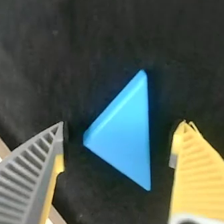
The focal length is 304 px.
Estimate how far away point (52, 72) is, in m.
0.109
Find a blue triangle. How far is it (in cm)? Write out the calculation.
Position in the image: (127, 133)
Opposite edges: (85, 132), (149, 130)
Size in pixels = √((149 - 85)² + (132 - 130)²) = 64 px
Physical size ≈ 2.4 cm
Distance from the camera = focal length · physical size / size in pixels = 304 · 2.4 / 64 = 11.4 cm
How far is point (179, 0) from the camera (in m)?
0.101
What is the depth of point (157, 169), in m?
0.122
